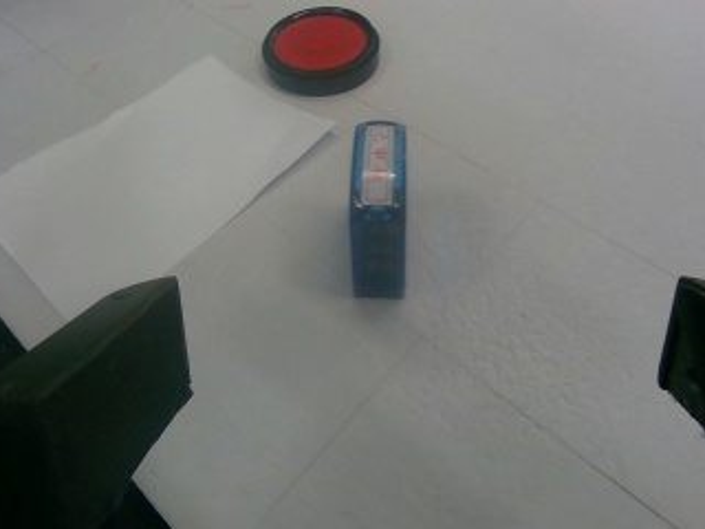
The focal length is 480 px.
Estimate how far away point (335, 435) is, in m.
0.174
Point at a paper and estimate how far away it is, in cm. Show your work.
Position in the image: (109, 206)
Edge pixels: (15, 260), (290, 106)
Size in the image = sqrt((290 - 15)**2 + (260 - 106)**2) = 315 px
Actual size ~ 15.3 cm
Depth = focal length * actual size / size in the image = 480 * 15.3 / 315 = 23.3 cm
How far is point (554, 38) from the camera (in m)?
0.295
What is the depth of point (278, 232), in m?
0.222
